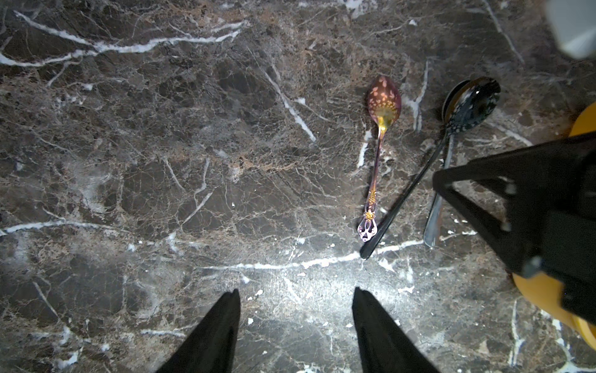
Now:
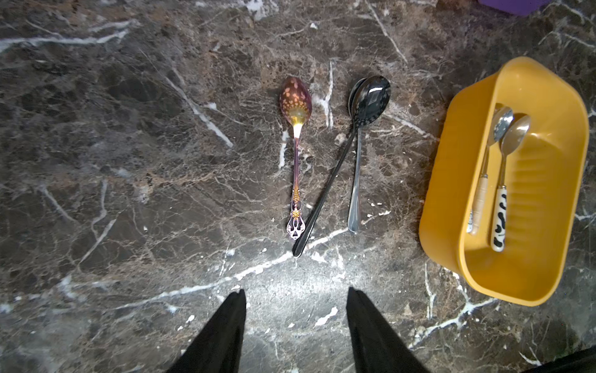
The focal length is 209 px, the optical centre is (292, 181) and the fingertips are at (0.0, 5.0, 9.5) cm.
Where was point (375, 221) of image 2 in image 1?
[456, 239]
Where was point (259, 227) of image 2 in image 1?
[330, 223]
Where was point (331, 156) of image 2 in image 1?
[415, 162]
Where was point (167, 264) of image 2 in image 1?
[246, 240]
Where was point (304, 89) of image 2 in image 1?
[393, 89]
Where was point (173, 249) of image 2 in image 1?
[253, 227]
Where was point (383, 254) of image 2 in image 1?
[461, 277]
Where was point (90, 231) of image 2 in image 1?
[193, 199]
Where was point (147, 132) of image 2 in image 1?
[245, 120]
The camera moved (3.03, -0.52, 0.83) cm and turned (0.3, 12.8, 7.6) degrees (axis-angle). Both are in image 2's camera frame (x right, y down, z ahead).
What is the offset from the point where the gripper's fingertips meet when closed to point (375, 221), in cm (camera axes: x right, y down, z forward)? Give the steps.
Same point in image 1: (456, 239)
Lens distortion: small
Corrected for the turn = (456, 239) rotated by (-0.3, -12.8, -7.6) degrees = (396, 216)
Disparity in x = 396 − 375 = 21 px
Pixels from centre = 396 − 292 = 104 px
Depth = (focal length × move right − pixels from centre × move ahead) ÷ disparity = (209 × 3.03 − 104 × 0.83) ÷ 21 = (633.27 − 86.32) ÷ 21 = 546.95 ÷ 21 = 26.0 cm
Right of the camera ≈ 10.3 cm
Down from the camera ≈ 4.6 cm
Offset = (right, down, depth) − fingertips = (10.3, 4.6, 26.0) − (0.0, 5.0, 9.5) = (10.3, -0.4, 16.5) cm
Would closing now pinch that exact spot? no
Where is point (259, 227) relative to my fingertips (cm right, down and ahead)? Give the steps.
Same point in image 1: (330, 223)
Lens distortion: small
Corrected for the turn = (330, 223) rotated by (-0.3, -12.8, -7.6) degrees = (288, 221)
Disparity in x = 288 − 259 = 29 px
Pixels from centre = 288 − 292 = -4 px
Depth = (focal length × move right − pixels from centre × move ahead) ÷ disparity = (209 × 3.03 − (-4) × 0.83) ÷ 29 = (633.27 − (-3.32)) ÷ 29 = 636.59 ÷ 29 = 22.0 cm
Right of the camera ≈ -3.5 cm
Down from the camera ≈ 4.6 cm
Offset = (right, down, depth) − fingertips = (-3.5, 4.6, 22.0) − (0.0, 5.0, 9.5) = (-3.5, -0.4, 12.5) cm
Would closing now pinch that exact spot? no
